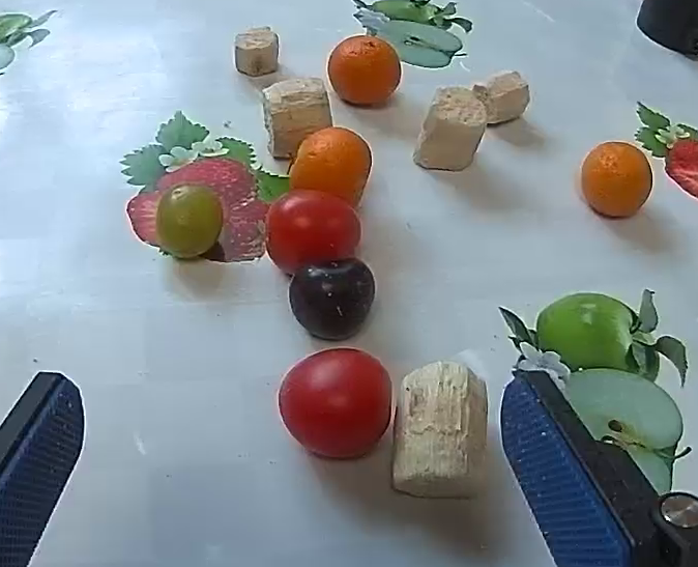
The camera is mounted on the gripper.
Relative to the camera, point x=260, y=357 sits at a depth of 209 mm.
Point x=170, y=19 has a depth from the camera of 348 mm.
The range from the camera to point x=414, y=494 is 180 mm.
Point x=609, y=522 sits 78 mm from the camera.
Relative to the camera, point x=674, y=431 sits at a depth of 207 mm.
Point x=644, y=381 sits 221 mm from the camera.
Point x=674, y=431 lies at a distance from point x=170, y=19 of about 340 mm.
Seen from the camera, point x=70, y=104 lies at a depth of 285 mm.
